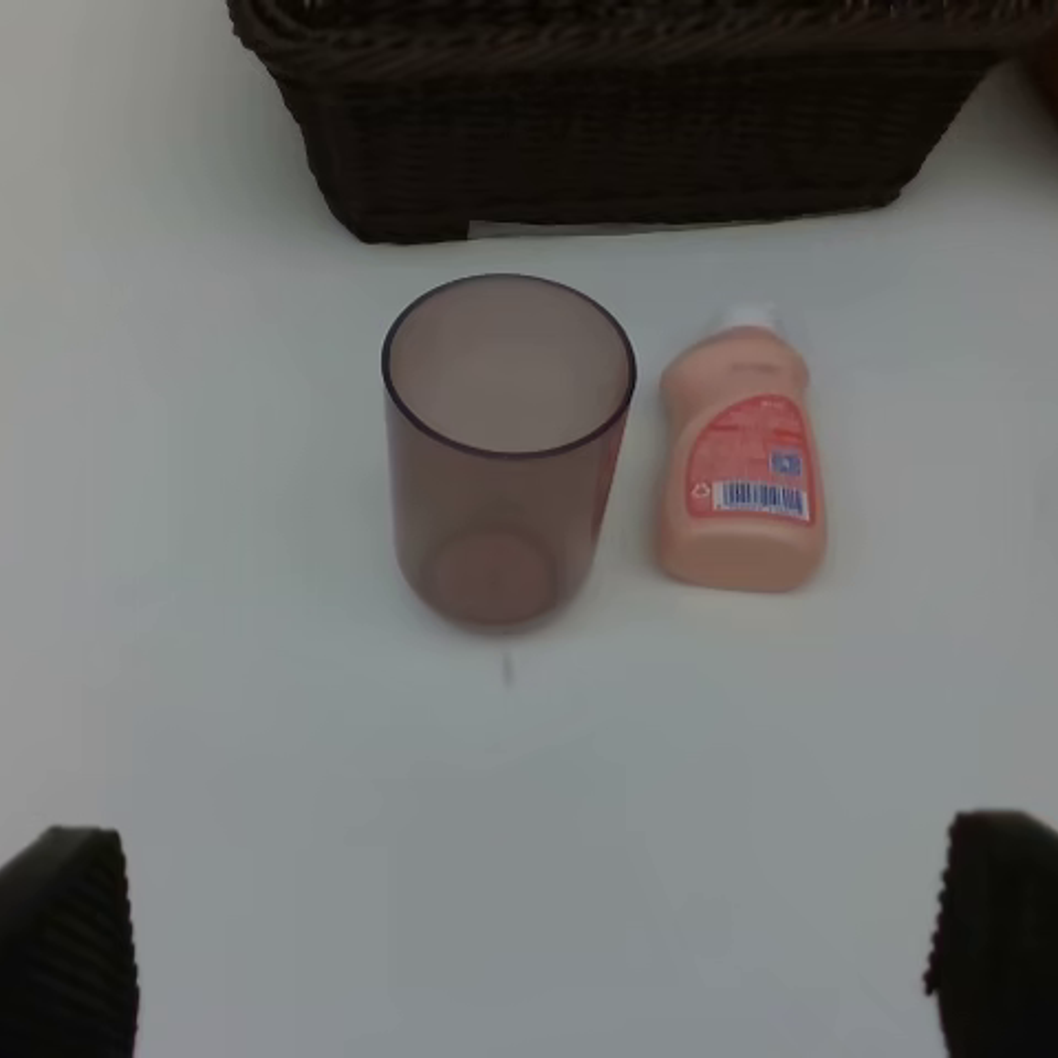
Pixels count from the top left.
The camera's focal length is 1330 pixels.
If the arm swaps the places of the pink bottle located at (741,523) and the mauve cup, which way does the mauve cup travel in the image, left or right? right
If the pink bottle located at (741,523) were pushed to the left in the image, would it end up nearer the photo's centre? yes
